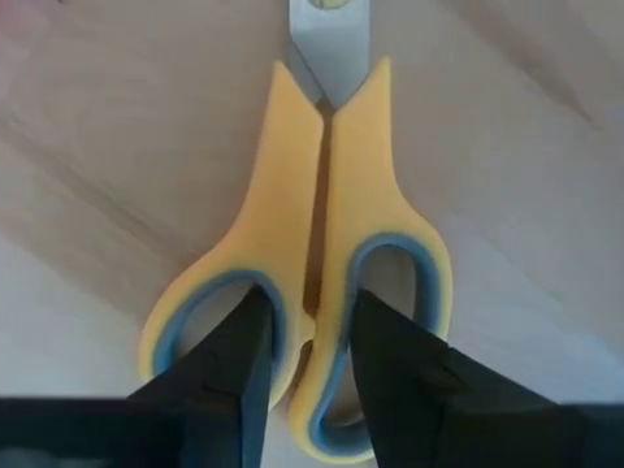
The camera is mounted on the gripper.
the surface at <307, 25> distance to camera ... 8 centimeters
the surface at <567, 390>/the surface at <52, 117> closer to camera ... the surface at <52, 117>
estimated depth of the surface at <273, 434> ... 11 centimeters
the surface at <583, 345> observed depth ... 12 centimeters
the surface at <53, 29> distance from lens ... 7 centimeters
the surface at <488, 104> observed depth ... 9 centimeters
